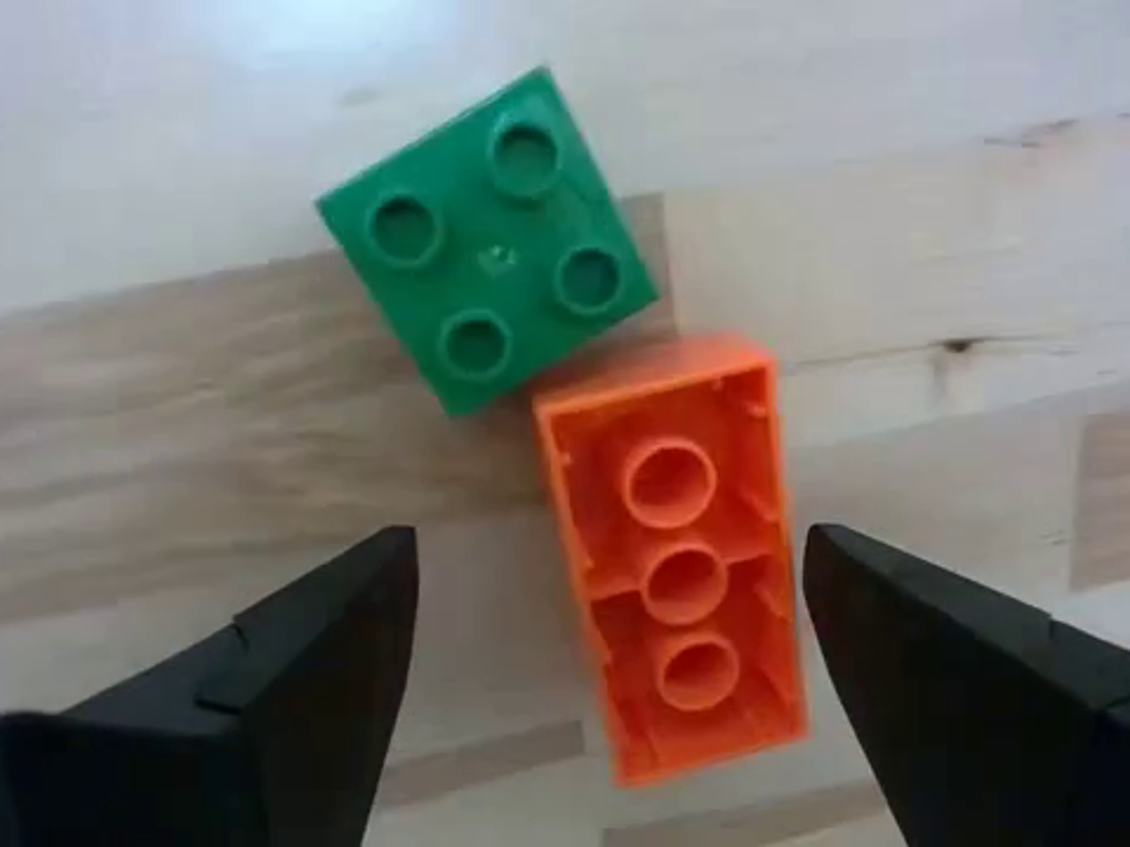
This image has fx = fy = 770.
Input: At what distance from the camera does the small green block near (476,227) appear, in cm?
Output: 9.2
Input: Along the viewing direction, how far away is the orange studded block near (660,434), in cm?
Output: 10.9
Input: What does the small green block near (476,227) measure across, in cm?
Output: 3.1
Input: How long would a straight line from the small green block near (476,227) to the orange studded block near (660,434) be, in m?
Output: 0.039
